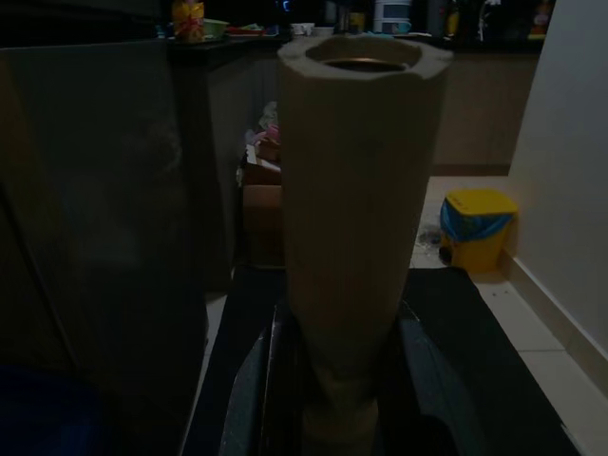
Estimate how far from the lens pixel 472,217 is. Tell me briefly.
1.164 metres, roughly.
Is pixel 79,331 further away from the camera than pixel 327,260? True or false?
True
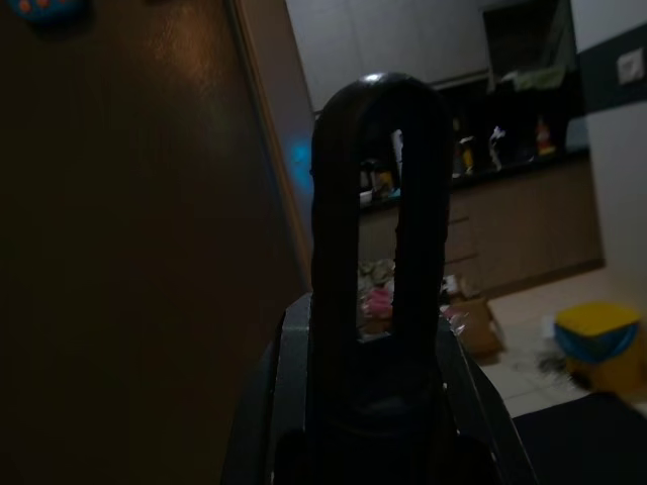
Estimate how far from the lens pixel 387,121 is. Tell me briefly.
0.066 metres, roughly.
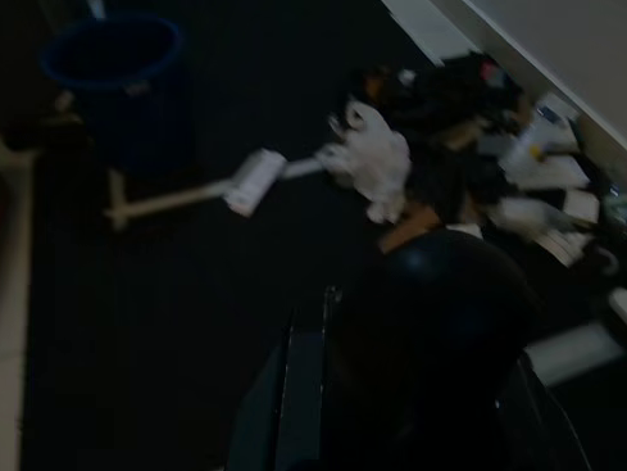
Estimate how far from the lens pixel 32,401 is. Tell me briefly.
0.727 metres, roughly.
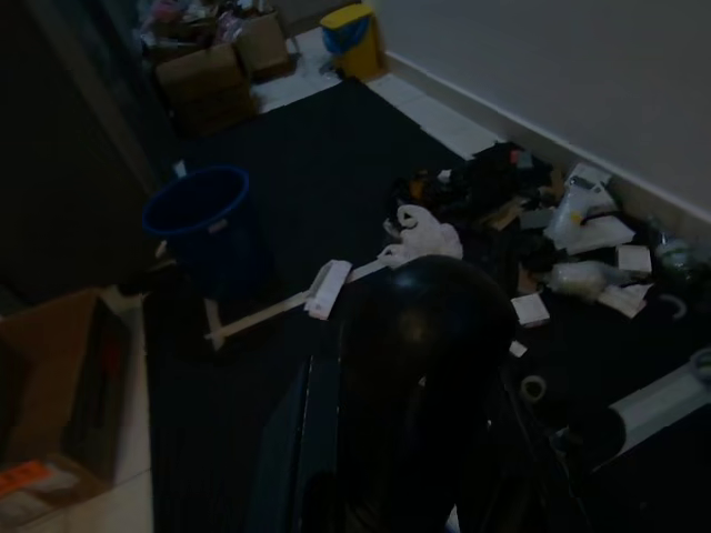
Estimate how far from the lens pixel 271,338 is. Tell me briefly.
0.877 metres, roughly.
